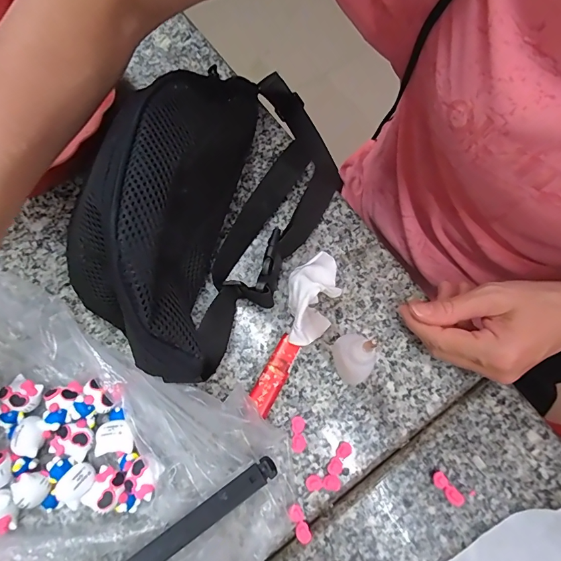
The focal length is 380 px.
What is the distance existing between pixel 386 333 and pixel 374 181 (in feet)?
0.631

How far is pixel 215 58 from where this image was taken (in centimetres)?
40.3

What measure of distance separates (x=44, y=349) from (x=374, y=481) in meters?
0.269

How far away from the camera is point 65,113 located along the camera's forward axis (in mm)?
244

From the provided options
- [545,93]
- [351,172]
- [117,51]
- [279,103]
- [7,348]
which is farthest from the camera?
[351,172]

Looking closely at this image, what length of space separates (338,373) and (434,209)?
0.592 feet

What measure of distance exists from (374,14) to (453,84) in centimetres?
8.2

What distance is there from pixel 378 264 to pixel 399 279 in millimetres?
22

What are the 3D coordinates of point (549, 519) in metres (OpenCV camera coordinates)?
(0.184, 0.164, 0.260)

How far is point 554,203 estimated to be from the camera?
0.231 meters

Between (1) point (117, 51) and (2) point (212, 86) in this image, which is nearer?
(1) point (117, 51)

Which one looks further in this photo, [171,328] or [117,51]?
[117,51]

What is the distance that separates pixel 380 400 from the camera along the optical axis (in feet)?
0.969

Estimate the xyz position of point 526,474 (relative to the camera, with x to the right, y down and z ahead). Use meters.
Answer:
(0.178, 0.140, 0.275)

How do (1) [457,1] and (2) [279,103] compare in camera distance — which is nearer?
(1) [457,1]

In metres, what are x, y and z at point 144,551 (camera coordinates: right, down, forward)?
(-0.090, 0.180, 0.252)

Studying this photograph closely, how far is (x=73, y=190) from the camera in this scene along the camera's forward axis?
352mm

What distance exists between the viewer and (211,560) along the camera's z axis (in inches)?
9.26

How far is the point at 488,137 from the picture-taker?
224mm

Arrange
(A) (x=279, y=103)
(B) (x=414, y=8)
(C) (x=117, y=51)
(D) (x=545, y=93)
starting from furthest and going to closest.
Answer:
(A) (x=279, y=103), (C) (x=117, y=51), (B) (x=414, y=8), (D) (x=545, y=93)

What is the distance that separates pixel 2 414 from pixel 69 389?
4.7 cm

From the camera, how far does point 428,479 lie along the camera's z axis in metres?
0.273

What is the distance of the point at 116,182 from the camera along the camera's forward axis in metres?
0.225
